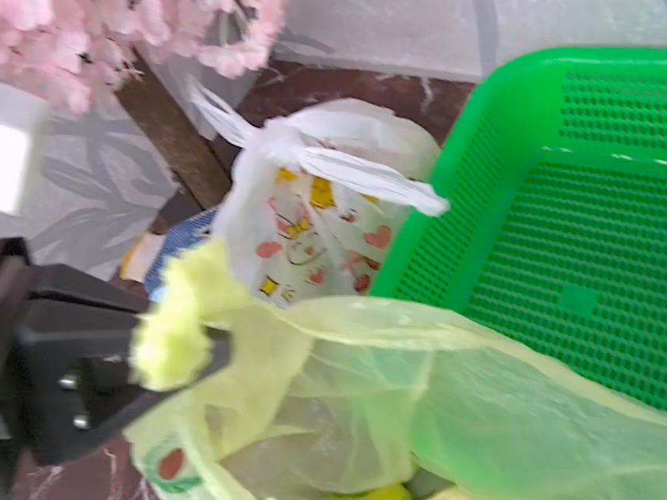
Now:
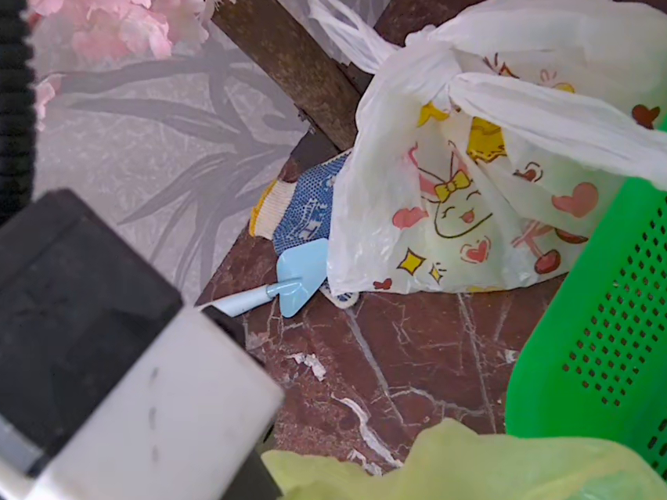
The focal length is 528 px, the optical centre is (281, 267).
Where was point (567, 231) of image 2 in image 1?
[373, 259]
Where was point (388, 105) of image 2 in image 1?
[257, 165]
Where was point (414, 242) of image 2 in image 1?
[271, 270]
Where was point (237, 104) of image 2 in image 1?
[110, 167]
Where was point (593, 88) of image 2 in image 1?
[384, 163]
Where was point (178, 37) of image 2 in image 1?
[94, 99]
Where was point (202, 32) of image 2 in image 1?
[111, 98]
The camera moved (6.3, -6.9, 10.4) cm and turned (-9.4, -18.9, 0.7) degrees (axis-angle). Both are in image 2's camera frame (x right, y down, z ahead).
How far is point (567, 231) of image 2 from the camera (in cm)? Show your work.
Same point in image 1: (373, 259)
Lens distortion: small
Corrected for the turn = (373, 259) rotated by (9.4, 18.9, -0.7) degrees = (574, 161)
Parallax in y = 161 - 231 = -70 px
Pixels from centre = 161 - 267 = -106 px
Depth = (focal length * move down - pixels from centre * move ahead) / parallax = (528 * (-6.9) - (-106) * 10.4) / (-70) = (-3643.2 - (-1102.4)) / (-70) = -2540.8 / (-70) = 36.3 cm
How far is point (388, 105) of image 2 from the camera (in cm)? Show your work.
Same point in image 1: (257, 165)
Lens distortion: small, but non-square pixels can throw off triangulation
Depth by eye ~ 35.1 cm
